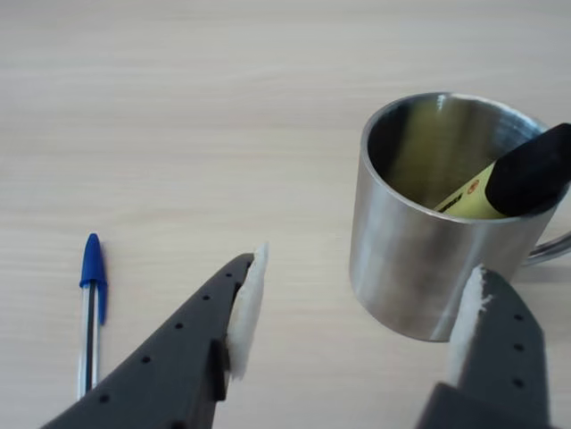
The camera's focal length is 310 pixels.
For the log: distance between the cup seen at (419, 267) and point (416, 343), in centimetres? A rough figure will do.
approximately 7 cm
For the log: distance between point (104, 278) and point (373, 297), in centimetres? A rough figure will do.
approximately 19 cm
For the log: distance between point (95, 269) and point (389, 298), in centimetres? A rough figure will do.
approximately 20 cm
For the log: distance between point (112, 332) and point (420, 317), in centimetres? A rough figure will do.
approximately 20 cm
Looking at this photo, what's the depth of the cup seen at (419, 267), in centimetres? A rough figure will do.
approximately 16 cm
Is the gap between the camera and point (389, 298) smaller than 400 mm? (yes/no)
yes
